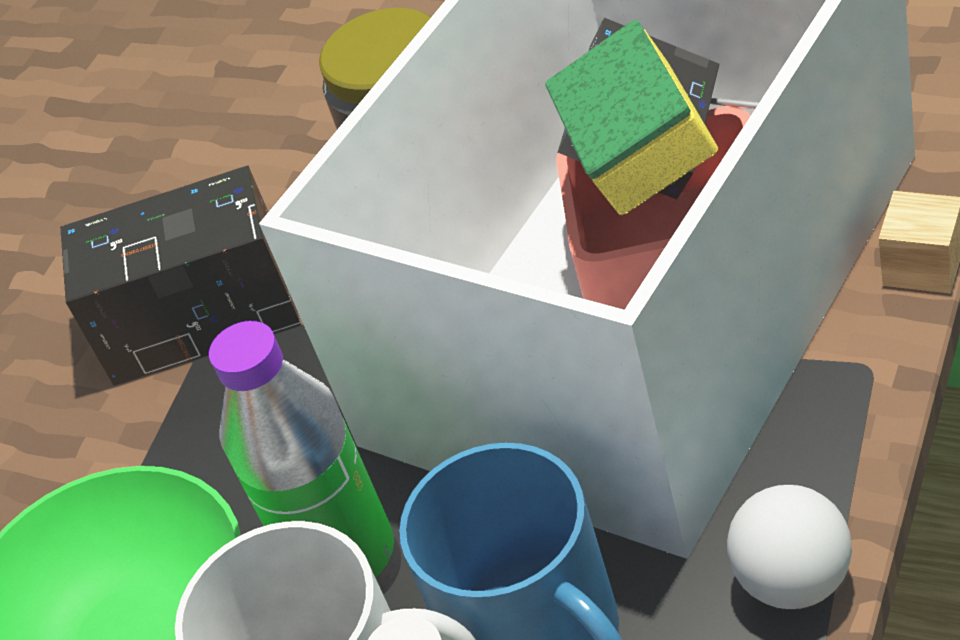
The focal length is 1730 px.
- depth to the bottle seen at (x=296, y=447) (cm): 77.9
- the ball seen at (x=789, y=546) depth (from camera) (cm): 77.1
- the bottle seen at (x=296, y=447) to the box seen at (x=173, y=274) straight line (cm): 22.2
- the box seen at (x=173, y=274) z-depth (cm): 96.5
